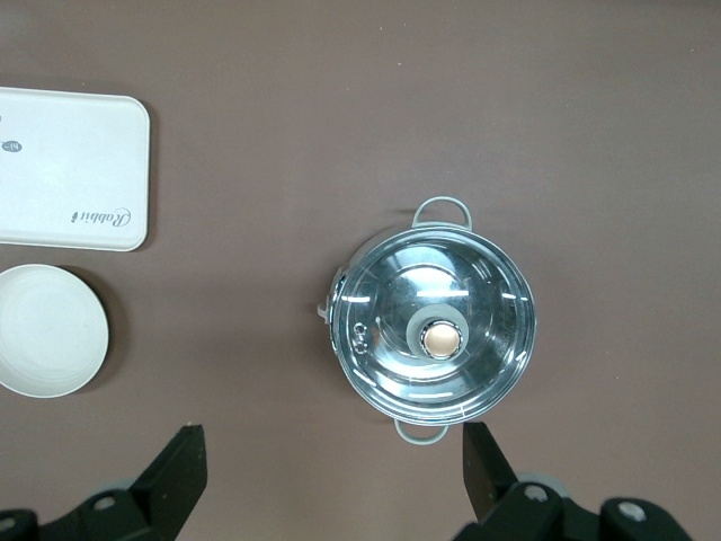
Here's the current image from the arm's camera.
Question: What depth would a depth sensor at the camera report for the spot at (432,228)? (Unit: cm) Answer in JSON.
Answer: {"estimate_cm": 51.0}

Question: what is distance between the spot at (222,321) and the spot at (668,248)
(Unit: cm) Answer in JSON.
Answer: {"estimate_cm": 66.8}

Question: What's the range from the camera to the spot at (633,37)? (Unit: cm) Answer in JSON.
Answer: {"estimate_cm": 60.7}

